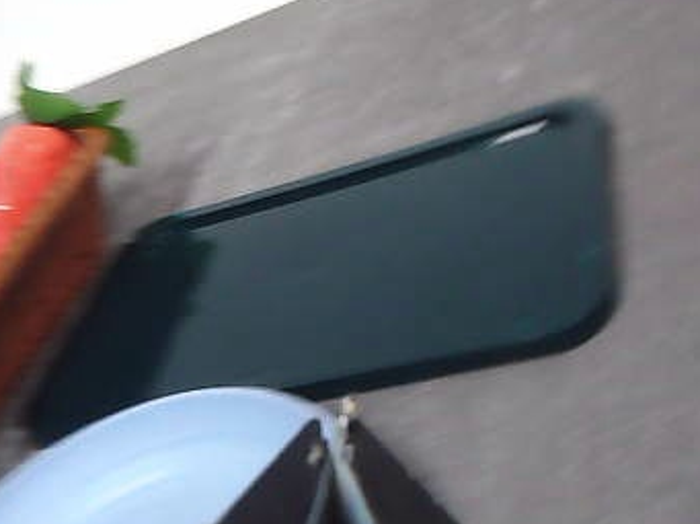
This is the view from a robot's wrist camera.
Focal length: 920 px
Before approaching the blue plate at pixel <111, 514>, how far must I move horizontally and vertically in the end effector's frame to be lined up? 8.3 cm to the left, 14.0 cm down.
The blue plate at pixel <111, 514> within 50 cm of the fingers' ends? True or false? True.
